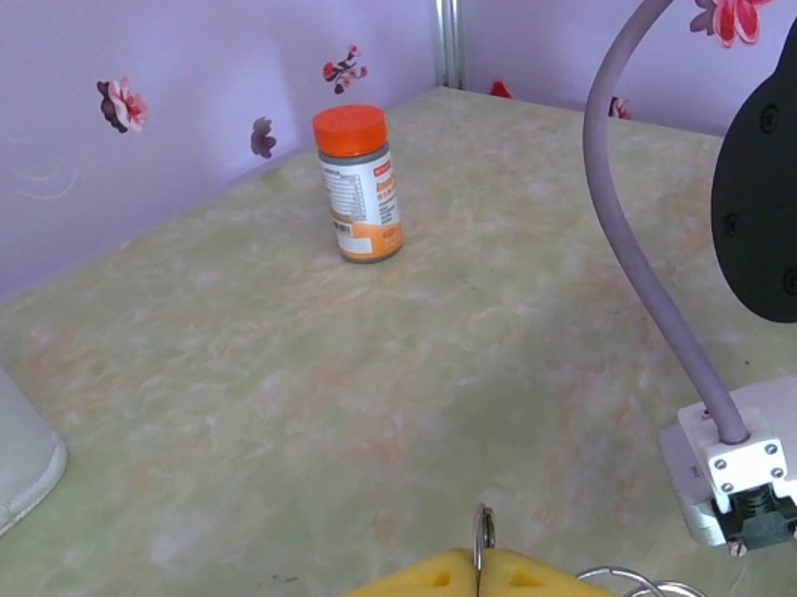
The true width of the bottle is 5 cm.
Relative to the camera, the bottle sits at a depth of 41 cm.
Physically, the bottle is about 11 cm in length.
